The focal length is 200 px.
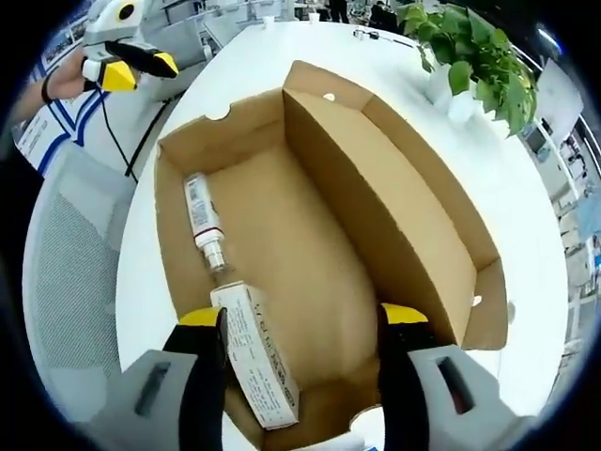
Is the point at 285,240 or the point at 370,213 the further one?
the point at 285,240

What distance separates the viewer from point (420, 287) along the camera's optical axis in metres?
0.115

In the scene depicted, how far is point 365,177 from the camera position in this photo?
13.4 centimetres

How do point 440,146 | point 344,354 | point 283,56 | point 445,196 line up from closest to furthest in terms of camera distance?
point 344,354
point 445,196
point 440,146
point 283,56

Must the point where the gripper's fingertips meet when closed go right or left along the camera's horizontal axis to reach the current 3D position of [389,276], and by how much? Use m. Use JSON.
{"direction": "right", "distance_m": 0.064}

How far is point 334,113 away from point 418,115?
0.257m

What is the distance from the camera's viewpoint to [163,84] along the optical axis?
42.43 inches

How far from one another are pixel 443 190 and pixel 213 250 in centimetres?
27.4

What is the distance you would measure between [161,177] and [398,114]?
0.299 metres

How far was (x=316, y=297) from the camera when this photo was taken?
18.3 cm

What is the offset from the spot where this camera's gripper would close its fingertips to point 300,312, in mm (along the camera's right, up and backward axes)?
(-13, -31, -49)

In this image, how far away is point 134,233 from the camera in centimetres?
21.2

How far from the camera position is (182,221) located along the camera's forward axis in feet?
0.557

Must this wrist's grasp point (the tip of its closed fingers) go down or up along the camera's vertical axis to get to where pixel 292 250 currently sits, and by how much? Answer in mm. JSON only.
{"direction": "up", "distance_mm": 26}

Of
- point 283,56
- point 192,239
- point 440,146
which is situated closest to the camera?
point 192,239

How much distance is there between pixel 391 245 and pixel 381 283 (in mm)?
54

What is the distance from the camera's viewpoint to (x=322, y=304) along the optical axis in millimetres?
180

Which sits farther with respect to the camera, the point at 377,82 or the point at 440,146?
the point at 377,82

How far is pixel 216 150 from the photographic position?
8.28 inches

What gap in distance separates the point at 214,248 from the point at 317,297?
0.111 m

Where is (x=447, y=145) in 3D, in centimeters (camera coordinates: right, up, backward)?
(28.0, 14.8, -28.2)

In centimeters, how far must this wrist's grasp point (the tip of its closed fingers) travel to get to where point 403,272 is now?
6.7

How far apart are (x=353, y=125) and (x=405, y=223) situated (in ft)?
0.435

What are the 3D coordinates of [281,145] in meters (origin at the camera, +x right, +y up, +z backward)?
(-0.028, 0.106, -0.257)

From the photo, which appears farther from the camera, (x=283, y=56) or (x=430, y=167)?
(x=283, y=56)

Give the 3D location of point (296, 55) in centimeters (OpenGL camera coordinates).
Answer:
(-1.5, 49.2, -43.2)

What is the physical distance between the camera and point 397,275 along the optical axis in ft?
0.458
